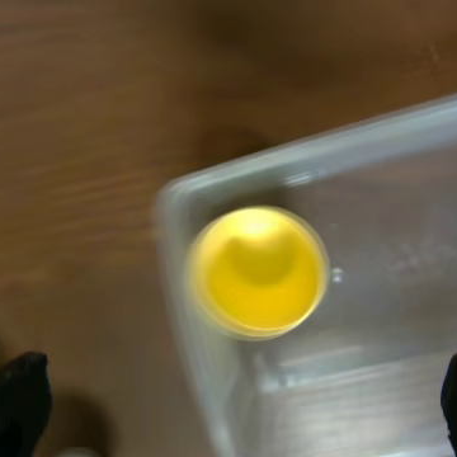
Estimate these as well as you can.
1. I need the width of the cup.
8.1cm or so.
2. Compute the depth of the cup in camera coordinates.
Maybe 27.0cm.
